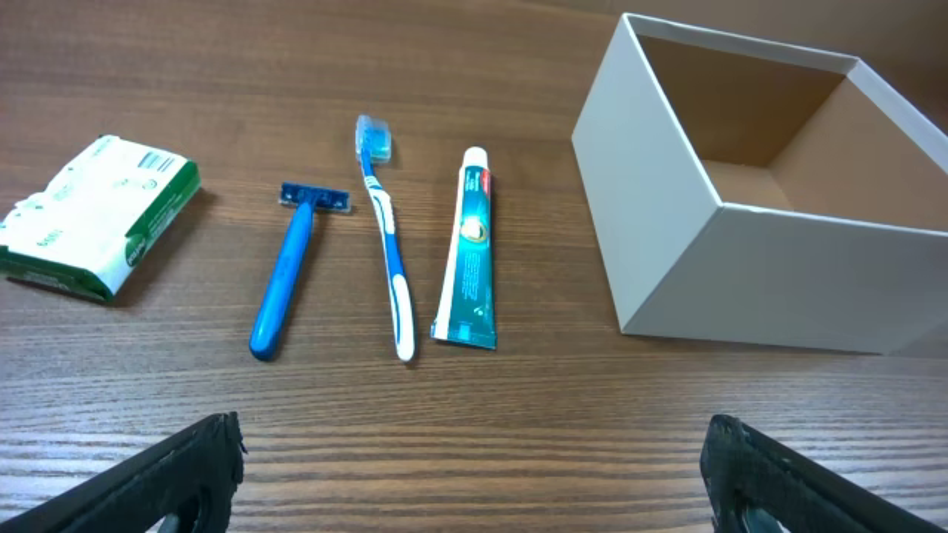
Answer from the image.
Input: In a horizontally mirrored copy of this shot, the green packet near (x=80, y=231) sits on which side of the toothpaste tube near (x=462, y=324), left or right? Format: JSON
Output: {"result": "right"}
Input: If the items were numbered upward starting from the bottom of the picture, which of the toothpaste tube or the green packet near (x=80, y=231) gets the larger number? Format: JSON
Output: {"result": "the green packet"}
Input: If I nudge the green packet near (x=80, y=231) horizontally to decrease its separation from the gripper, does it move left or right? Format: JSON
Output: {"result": "right"}
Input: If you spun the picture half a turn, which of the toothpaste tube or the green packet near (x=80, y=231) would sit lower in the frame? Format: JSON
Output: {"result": "the green packet"}
